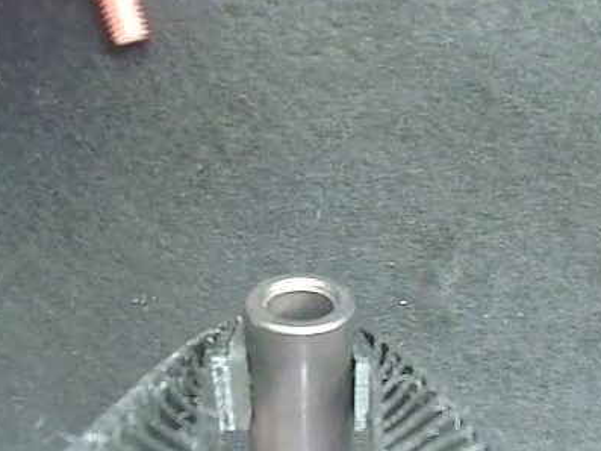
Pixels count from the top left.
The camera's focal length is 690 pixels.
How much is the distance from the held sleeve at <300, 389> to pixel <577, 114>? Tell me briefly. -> About 107 mm.
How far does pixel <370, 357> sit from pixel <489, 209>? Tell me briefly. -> About 76 mm apart.
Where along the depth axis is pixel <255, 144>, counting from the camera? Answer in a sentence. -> It's roughly 181 mm from the lens.
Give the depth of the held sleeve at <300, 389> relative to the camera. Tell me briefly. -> Roughly 121 mm.
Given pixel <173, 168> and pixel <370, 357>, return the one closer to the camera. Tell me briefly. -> pixel <370, 357>
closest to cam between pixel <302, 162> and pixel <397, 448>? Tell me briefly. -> pixel <397, 448>
